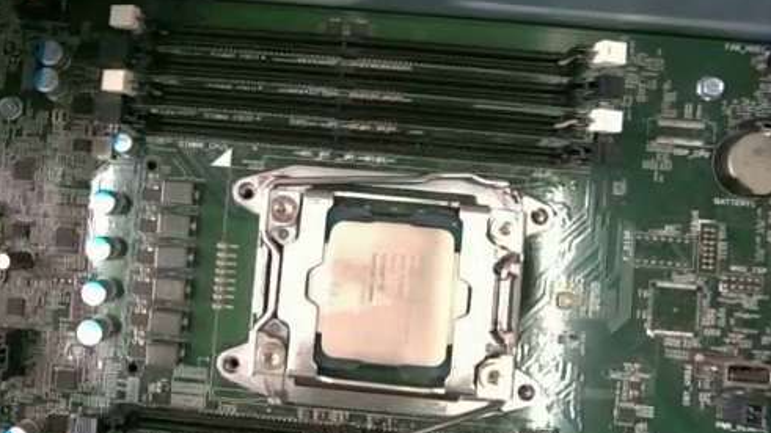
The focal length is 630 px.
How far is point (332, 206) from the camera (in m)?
0.195
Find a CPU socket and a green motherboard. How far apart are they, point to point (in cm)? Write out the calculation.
CPU socket: at (385, 306), depth ~ 19.1 cm
Green motherboard: at (658, 311), depth ~ 19.7 cm
Gap in the image plane ~ 8.8 cm
Depth gap = 19.7 - 19.1 = 0.6 cm
Straight-line distance = sqrt(gap in the image plane**2 + depth gap**2) = sqrt(8.8**2 + 0.6**2) = 8.8 cm
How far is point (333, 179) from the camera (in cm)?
19.8
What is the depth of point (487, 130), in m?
0.199
